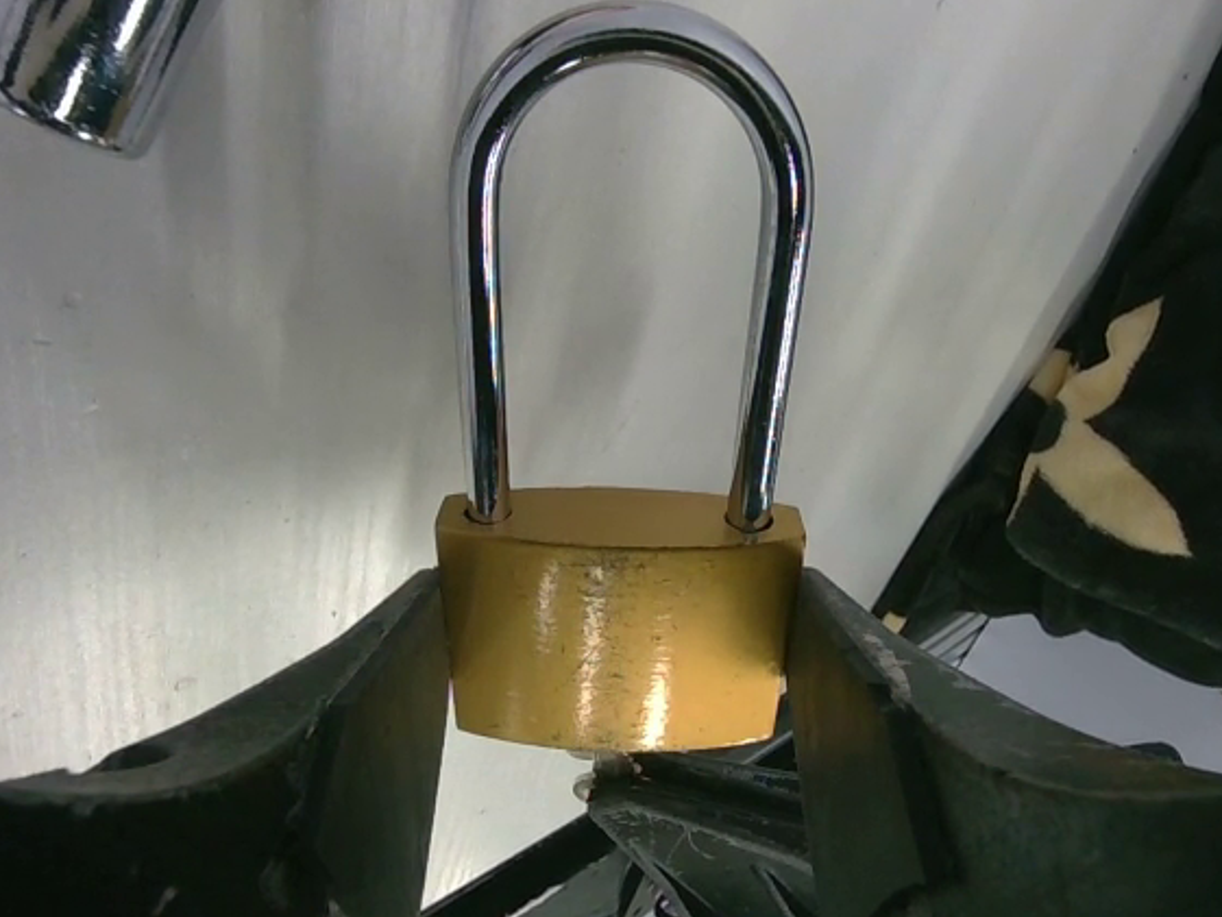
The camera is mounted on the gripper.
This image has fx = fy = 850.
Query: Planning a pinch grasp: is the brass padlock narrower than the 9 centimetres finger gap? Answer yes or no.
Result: Yes
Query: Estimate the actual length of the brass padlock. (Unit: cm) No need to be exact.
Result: 10 centimetres
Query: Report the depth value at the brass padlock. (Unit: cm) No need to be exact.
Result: 12 centimetres
